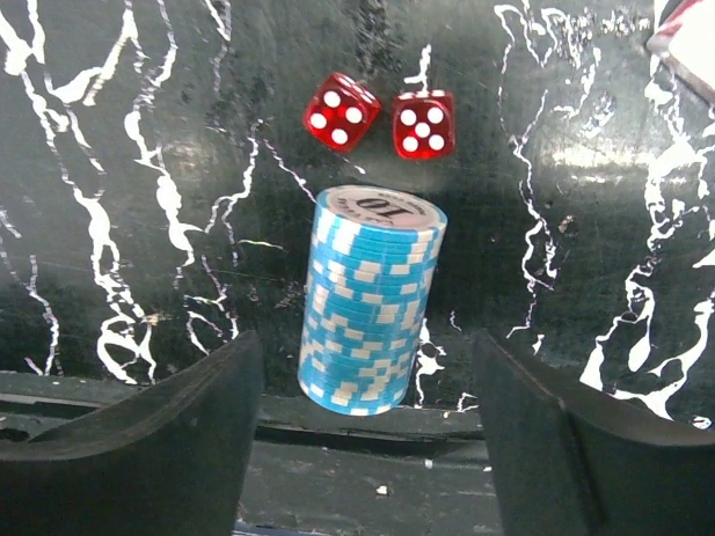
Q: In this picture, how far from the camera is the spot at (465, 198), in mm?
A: 168 mm
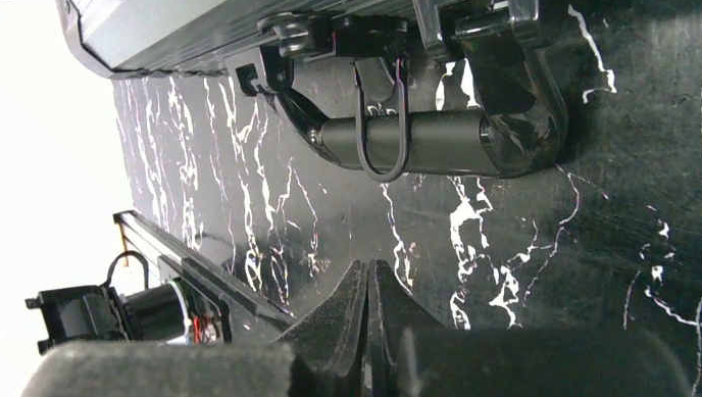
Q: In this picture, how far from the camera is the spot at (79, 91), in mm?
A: 671 mm
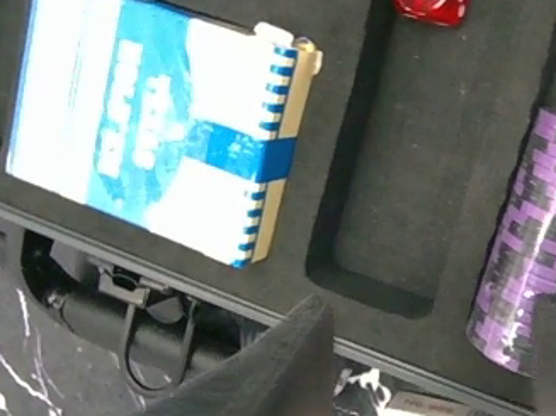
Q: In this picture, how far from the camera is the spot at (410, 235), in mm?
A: 231 mm
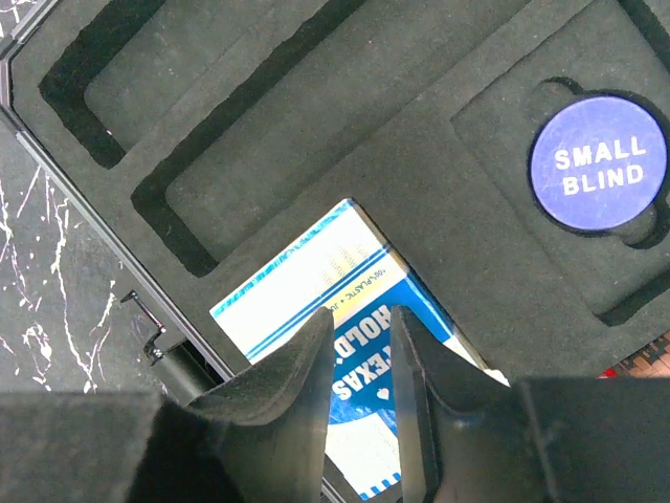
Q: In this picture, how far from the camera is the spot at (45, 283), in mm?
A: 247 mm
